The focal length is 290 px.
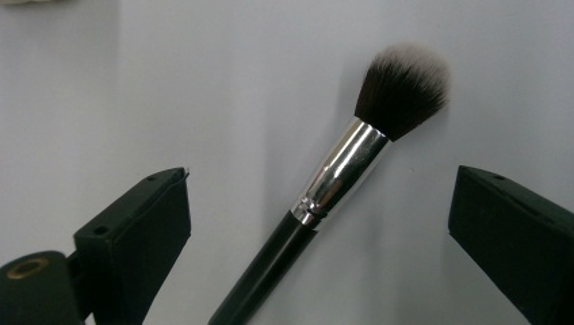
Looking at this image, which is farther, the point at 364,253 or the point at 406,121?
the point at 364,253

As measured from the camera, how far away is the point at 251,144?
0.495 feet

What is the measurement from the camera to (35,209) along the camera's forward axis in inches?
7.45

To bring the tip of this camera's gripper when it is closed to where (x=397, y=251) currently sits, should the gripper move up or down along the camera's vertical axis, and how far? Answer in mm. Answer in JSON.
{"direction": "down", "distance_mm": 35}

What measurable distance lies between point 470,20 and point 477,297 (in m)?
0.12

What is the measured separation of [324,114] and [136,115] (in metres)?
0.11

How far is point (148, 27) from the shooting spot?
16.3 cm

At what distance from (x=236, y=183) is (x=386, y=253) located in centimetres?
8.2

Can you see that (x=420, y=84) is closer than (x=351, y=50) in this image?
Yes

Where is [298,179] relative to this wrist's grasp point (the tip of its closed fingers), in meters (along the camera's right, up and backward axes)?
(-0.005, -0.002, -0.033)

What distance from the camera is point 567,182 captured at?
4.63 inches

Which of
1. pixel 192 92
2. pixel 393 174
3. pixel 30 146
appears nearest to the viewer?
pixel 393 174

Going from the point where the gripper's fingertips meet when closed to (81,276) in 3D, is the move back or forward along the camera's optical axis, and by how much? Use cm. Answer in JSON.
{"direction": "back", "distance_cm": 5.3}

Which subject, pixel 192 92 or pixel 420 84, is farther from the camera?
pixel 192 92

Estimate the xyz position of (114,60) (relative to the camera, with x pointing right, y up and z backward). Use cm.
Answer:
(-10.0, 5.9, -16.9)

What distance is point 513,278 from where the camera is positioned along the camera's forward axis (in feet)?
0.23

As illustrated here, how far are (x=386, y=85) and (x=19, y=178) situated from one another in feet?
0.76

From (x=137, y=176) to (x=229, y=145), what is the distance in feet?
0.20

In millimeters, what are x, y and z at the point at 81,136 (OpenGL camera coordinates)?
(-125, 16, -177)

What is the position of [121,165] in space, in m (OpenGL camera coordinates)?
(-0.097, -0.002, -0.171)

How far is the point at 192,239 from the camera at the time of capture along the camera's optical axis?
0.531ft

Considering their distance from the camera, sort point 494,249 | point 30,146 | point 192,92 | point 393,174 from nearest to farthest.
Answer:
1. point 494,249
2. point 393,174
3. point 192,92
4. point 30,146

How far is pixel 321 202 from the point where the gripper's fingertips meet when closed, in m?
0.02

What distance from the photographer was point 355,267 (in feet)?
0.46

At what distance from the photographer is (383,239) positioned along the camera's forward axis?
13.6cm

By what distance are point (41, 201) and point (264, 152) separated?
0.510 ft

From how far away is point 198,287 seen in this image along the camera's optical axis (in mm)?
162
